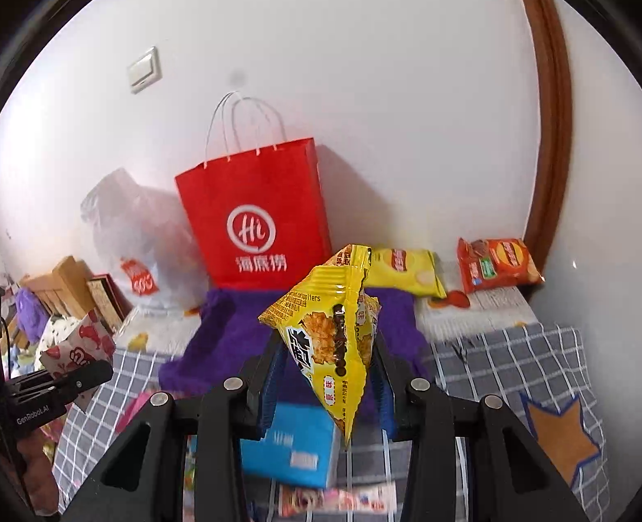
The yellow snack packet seen at [333, 333] sits 81 mm from the camera.
In this image, the depth of the blue pack seen at [291, 444] is roughly 194 mm.
Of the point at [256, 116] and the point at [347, 302], the one farther from the camera is the point at [256, 116].
